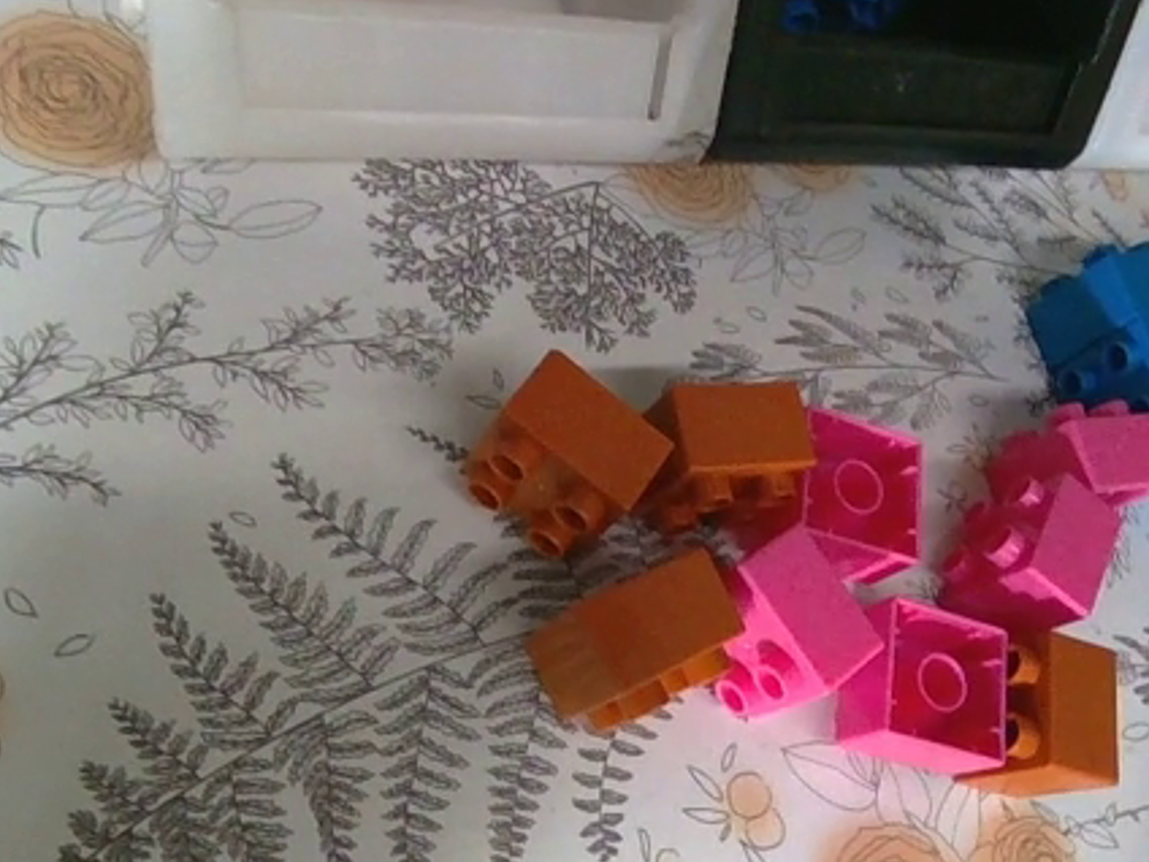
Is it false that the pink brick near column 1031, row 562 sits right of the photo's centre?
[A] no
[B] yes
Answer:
[A]
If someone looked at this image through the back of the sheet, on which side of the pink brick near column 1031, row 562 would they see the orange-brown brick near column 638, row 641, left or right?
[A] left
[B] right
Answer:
[B]
